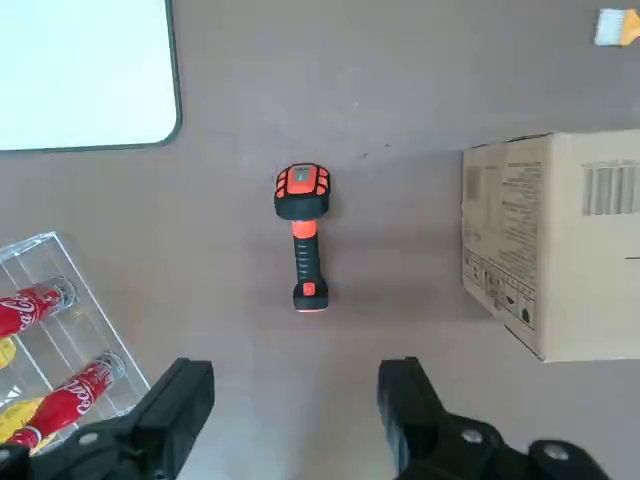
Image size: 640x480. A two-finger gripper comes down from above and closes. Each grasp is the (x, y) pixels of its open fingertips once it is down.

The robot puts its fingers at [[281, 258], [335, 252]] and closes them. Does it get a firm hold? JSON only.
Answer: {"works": true}

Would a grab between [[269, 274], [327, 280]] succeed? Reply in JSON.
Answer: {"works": false, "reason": "off_balance"}

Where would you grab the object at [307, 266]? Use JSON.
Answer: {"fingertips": [[287, 240], [326, 239]]}

